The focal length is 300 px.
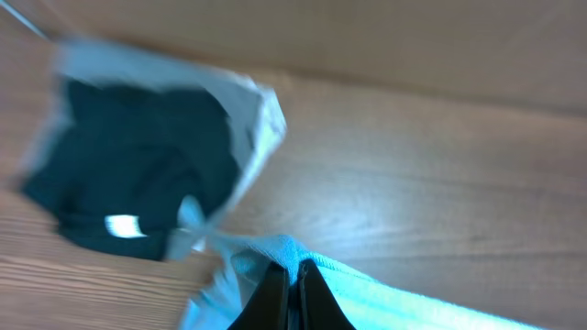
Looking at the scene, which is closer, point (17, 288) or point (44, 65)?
point (17, 288)

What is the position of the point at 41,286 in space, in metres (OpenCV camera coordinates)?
(-0.362, 0.172, 0.422)

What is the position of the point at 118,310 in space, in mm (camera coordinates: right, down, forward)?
(-250, 205, 419)

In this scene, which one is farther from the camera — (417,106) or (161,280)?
(417,106)

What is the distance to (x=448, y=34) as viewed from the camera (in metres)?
0.406

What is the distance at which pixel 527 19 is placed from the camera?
36.9cm

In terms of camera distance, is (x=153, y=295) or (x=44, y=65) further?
(x=44, y=65)

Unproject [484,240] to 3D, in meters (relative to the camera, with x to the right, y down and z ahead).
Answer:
(0.311, 0.122, 0.483)

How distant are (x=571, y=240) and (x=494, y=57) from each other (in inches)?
13.18

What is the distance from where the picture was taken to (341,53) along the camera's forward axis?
0.473 metres

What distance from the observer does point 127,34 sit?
494mm

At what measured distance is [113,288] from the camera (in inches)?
16.81

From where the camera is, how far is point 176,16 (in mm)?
435

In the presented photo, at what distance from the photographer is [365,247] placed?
18.41 inches

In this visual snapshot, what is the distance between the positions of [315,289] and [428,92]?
0.567 m

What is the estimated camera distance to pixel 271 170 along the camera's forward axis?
493mm

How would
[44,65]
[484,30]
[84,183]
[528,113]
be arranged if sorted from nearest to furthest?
[84,183] < [484,30] < [44,65] < [528,113]

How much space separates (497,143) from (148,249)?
595 mm

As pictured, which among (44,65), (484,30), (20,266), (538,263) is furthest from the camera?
(44,65)

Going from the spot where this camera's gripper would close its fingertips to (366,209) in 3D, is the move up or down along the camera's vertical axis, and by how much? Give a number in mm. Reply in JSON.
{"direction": "down", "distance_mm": 37}

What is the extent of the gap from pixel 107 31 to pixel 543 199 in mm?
797

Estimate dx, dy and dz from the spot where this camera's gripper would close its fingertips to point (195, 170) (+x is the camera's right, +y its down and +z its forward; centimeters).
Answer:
(-11.4, -2.9, 25.1)

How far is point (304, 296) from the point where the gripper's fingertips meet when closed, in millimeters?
28

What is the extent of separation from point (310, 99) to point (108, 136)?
1.060 feet

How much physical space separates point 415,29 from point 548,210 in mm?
389

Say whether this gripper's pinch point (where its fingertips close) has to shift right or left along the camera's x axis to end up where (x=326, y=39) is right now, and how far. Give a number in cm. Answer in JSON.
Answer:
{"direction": "right", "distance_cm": 4.9}

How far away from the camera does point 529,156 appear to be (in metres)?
0.533
